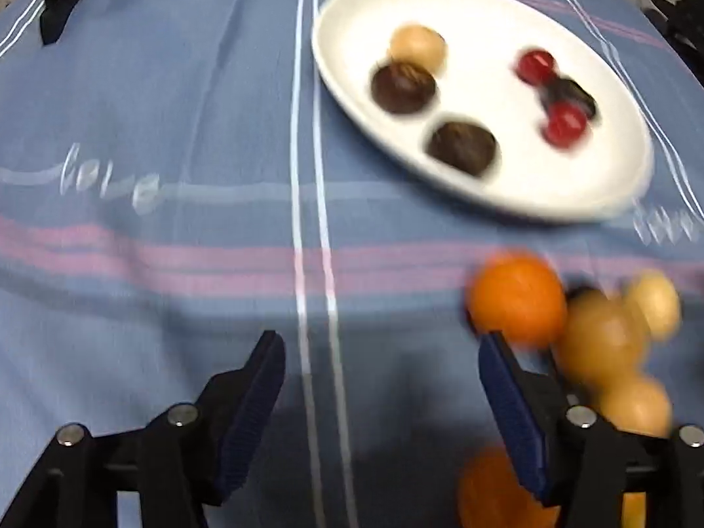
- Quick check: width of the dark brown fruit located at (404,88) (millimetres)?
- 39 millimetres
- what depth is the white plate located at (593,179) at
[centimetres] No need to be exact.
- 25 centimetres
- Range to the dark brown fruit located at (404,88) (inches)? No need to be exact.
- 9 inches
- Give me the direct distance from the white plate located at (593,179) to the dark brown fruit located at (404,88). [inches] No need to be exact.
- 6 inches
